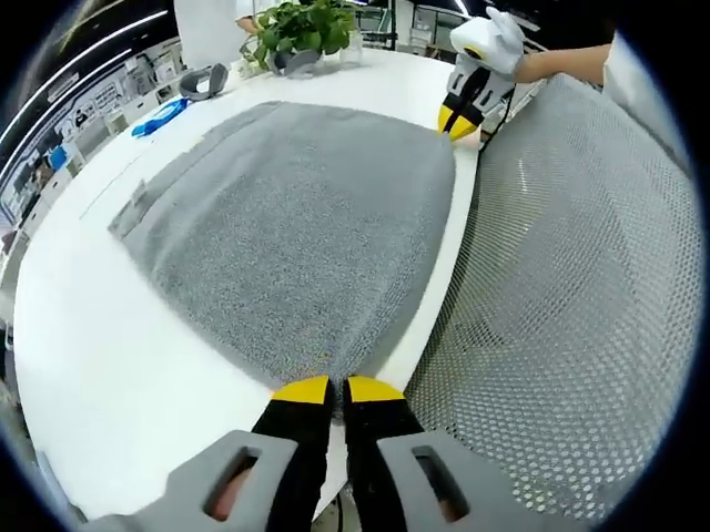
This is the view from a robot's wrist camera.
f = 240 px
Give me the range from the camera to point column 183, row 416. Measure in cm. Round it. 10 cm
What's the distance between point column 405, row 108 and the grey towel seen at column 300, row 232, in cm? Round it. 33 cm
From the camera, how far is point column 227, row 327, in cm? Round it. 13 cm
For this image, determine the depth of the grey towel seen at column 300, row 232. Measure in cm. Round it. 17 cm
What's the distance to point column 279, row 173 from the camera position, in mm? 210 mm
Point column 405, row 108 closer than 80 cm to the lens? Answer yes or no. yes
